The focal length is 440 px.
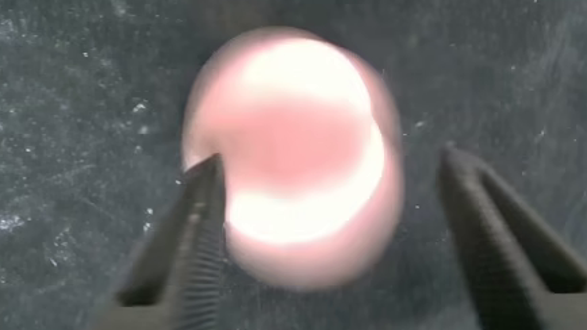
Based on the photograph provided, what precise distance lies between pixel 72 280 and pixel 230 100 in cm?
8.4

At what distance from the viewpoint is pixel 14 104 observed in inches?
5.12

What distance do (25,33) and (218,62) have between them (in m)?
0.06

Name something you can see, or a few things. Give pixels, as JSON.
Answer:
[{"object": "blurred pinkish ball", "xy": [296, 176]}]

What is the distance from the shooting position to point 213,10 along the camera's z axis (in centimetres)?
15.0

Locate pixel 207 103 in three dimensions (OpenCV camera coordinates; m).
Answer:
(-0.031, -0.022, 0.157)

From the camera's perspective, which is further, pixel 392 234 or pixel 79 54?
pixel 392 234

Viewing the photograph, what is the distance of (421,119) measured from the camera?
209 millimetres

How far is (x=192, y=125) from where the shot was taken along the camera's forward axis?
0.16 m

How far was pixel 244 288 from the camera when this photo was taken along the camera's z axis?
185 millimetres

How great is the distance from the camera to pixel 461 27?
0.21 meters

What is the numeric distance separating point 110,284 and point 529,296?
13.7cm

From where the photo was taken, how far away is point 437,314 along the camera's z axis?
254mm

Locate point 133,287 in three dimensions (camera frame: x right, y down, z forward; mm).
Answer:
(-30, 23, 81)

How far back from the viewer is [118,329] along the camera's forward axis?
0.07 metres

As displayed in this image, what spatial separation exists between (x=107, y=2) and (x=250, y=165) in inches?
2.78

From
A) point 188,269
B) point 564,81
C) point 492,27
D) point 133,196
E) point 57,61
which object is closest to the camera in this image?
point 188,269

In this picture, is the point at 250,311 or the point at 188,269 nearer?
the point at 188,269
